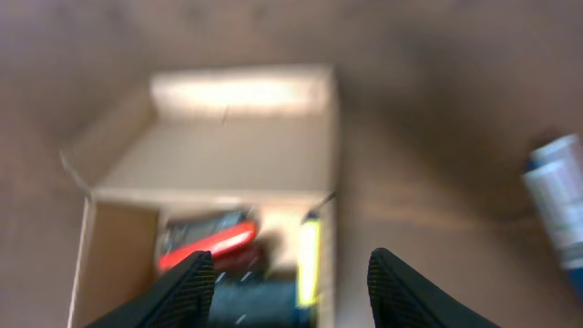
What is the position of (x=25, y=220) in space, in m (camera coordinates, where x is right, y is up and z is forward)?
(-0.312, -0.068, 0.346)

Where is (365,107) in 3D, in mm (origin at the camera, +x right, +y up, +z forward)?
(87, 63, 334)

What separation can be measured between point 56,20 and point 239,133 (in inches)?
13.45

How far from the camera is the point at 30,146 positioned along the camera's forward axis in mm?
368

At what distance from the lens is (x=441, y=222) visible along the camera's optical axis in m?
0.299

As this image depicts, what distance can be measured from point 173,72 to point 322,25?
0.635ft

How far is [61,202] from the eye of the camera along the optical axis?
0.346m

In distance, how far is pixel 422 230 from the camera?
299 mm

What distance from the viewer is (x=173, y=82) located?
12.59 inches

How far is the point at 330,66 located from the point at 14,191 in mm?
411

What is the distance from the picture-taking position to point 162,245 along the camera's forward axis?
0.317m

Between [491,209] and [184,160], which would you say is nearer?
[184,160]

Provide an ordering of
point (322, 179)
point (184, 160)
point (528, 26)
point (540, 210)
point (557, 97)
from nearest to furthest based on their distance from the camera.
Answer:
point (322, 179) < point (184, 160) < point (540, 210) < point (557, 97) < point (528, 26)

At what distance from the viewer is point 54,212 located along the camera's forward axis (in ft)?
1.130

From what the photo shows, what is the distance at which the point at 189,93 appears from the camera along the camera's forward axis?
0.324 meters

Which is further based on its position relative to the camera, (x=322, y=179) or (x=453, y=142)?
(x=453, y=142)

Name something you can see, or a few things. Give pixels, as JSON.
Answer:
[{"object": "red marker", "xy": [205, 248]}, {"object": "yellow marker", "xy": [310, 260]}]

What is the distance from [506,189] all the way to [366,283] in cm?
17.3
